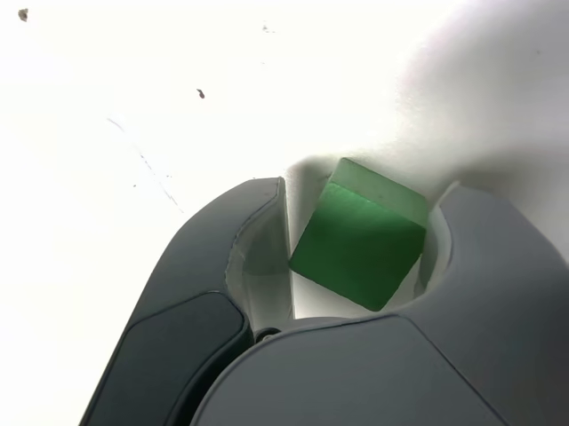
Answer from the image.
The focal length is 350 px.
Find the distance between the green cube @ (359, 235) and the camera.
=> I'd estimate 0.118 m.
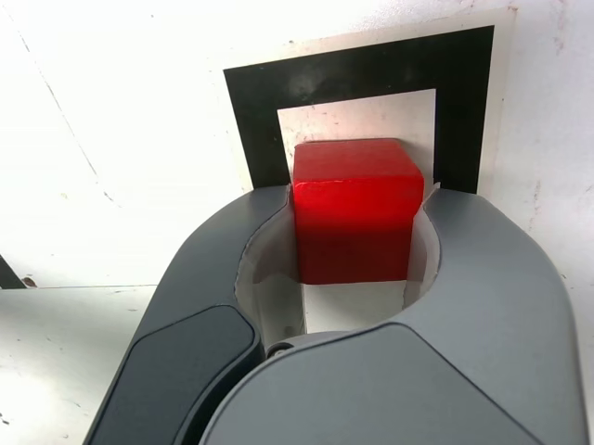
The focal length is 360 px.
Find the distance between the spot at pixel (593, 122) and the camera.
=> I'd estimate 0.133 m.
